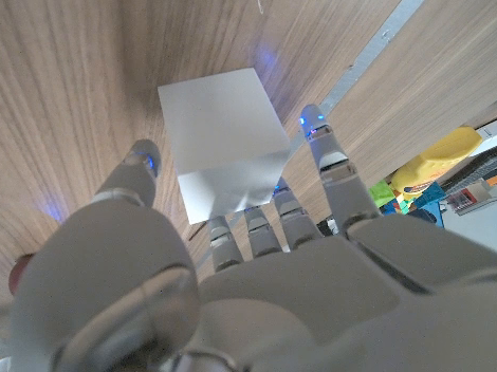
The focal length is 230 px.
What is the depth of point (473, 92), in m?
0.264
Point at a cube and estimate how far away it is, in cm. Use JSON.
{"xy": [224, 141], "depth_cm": 13.4}
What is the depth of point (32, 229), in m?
0.248
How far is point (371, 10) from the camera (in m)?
0.149
